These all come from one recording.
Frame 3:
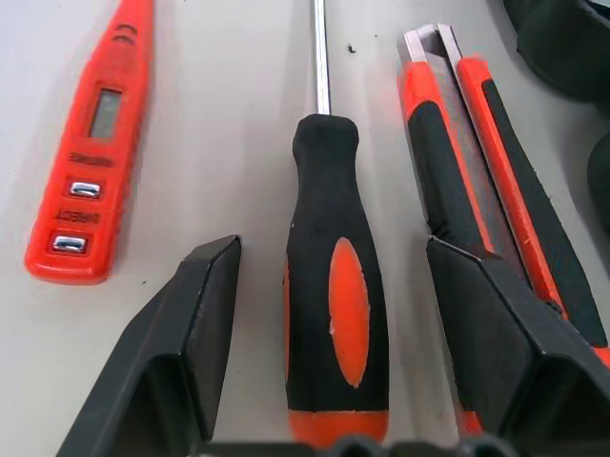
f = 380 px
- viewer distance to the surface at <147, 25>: 11.9 cm.
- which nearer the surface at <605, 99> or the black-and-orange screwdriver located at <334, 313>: The black-and-orange screwdriver located at <334, 313>.
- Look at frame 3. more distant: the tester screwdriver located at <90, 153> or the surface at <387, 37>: The surface at <387, 37>.
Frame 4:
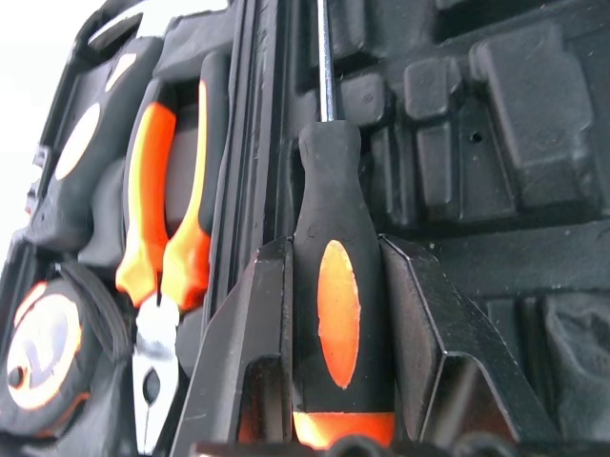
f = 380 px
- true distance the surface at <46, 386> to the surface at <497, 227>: 15.7 cm.
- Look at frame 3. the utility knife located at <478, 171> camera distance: 11.2 cm.
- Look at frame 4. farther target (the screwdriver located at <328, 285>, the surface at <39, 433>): The surface at <39, 433>.
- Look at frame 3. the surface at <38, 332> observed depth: 8.6 cm.
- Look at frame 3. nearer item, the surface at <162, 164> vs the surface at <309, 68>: The surface at <162, 164>.
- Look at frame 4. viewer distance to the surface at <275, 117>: 12.1 cm.
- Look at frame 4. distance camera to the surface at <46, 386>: 13.3 cm.
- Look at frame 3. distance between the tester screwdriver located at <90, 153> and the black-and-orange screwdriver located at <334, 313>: 7.4 cm.
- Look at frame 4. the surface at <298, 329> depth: 7.6 cm.
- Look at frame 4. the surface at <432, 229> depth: 9.9 cm.
